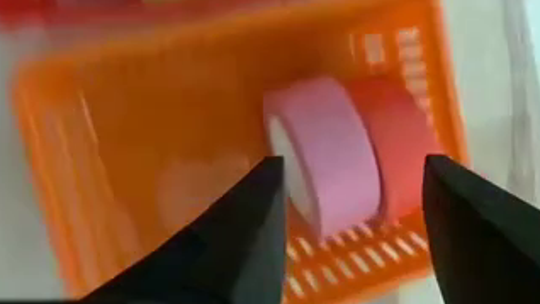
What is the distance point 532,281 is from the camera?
0.211 feet

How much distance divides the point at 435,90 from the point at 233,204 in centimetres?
15.5

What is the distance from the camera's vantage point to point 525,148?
0.300 m

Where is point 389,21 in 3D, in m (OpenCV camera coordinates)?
(0.050, -0.054, 0.223)

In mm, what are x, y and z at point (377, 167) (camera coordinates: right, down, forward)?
(40, 5, 204)

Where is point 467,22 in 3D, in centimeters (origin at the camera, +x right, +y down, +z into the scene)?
(10.3, -6.7, 27.4)

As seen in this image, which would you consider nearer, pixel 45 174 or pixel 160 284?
pixel 160 284

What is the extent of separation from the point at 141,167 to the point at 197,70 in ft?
0.155

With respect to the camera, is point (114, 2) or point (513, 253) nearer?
point (513, 253)

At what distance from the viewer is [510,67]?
0.935ft

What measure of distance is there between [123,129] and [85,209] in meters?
0.035

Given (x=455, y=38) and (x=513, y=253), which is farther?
(x=455, y=38)

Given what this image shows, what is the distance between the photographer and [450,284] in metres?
0.093

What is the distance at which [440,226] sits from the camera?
0.093 metres

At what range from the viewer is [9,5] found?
0.182 metres

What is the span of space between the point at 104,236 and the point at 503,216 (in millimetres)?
192

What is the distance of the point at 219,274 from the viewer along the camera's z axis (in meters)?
0.065

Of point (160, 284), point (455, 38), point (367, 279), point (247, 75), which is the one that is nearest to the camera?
point (160, 284)

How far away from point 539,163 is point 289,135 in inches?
7.17

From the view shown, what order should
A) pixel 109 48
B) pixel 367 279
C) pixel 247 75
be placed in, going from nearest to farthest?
pixel 109 48 < pixel 367 279 < pixel 247 75

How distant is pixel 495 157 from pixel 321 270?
13.1 cm

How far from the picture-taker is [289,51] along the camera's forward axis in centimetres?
24.8

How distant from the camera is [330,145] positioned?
0.195 m
